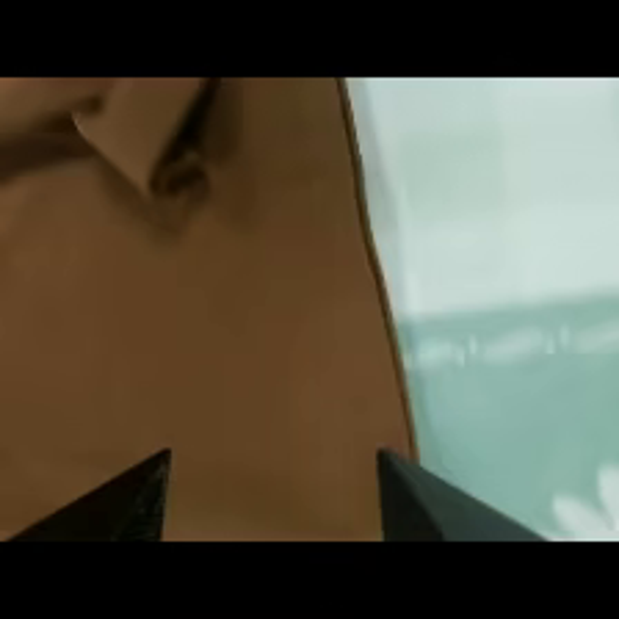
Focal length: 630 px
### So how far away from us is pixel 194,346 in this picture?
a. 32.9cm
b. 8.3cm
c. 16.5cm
a. 32.9cm

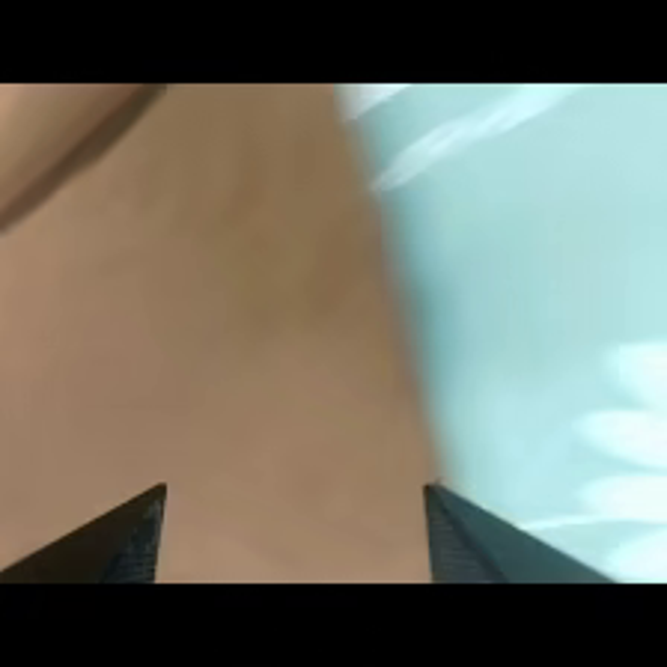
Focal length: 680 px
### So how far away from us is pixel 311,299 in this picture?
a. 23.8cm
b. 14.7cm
a. 23.8cm

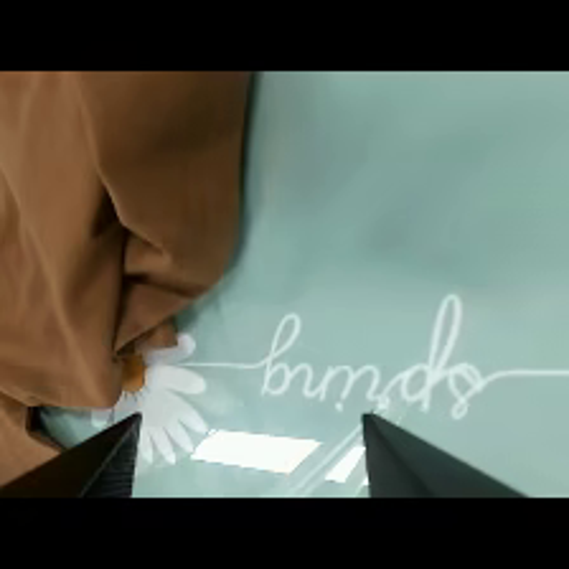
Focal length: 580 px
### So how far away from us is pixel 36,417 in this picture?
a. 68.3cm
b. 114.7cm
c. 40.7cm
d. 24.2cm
c. 40.7cm

